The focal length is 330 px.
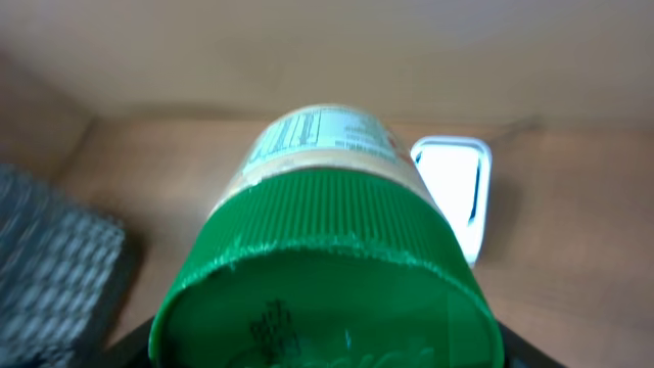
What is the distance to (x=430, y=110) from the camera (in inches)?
19.23

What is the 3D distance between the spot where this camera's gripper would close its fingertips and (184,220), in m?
0.530

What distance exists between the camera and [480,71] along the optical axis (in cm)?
40.4

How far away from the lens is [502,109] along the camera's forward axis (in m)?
0.450

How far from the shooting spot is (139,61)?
0.565m

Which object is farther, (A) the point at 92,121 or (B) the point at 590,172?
(A) the point at 92,121

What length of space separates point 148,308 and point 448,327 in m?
0.559

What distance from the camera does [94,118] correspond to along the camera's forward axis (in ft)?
2.611

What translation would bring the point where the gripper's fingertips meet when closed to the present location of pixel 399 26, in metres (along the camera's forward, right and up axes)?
(0.284, 0.087, 0.216)

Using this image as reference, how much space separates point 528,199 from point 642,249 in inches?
4.59

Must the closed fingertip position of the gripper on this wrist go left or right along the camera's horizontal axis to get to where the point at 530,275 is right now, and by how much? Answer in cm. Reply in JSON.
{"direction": "right", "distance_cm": 23.8}

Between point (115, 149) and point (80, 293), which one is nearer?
point (80, 293)

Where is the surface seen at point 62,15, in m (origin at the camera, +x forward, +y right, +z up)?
(0.512, -0.407, 0.262)

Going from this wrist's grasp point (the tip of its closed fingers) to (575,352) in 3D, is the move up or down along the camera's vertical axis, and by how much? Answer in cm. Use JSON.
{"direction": "down", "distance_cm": 13.7}

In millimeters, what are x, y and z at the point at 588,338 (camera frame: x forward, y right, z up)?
(337, 271, -159)

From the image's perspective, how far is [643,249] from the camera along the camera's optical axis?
1.168ft

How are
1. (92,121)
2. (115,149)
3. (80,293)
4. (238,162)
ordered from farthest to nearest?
1. (92,121)
2. (115,149)
3. (238,162)
4. (80,293)

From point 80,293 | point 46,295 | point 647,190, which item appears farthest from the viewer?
point 80,293

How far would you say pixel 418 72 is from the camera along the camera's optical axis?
16.97 inches

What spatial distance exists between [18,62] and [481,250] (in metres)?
0.901

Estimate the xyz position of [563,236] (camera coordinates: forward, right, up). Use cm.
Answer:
(38.4, 28.1, -6.2)

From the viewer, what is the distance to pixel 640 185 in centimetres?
38.4

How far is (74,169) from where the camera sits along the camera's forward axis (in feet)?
2.392

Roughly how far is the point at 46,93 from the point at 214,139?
1.343 ft

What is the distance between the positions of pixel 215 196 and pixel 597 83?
1.820ft

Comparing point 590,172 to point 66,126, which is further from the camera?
point 66,126

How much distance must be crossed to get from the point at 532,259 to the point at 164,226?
557mm
